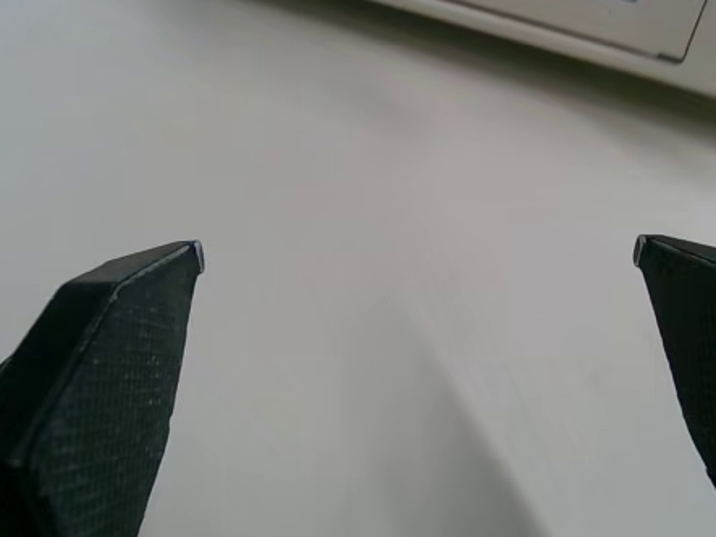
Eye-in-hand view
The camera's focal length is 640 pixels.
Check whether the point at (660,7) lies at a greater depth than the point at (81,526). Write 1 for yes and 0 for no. 1
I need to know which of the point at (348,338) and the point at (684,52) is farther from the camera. point at (684,52)
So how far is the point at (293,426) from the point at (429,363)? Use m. 0.038
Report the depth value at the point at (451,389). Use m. 0.159
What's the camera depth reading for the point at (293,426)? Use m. 0.150
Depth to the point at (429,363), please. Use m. 0.166
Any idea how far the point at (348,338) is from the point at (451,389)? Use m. 0.031
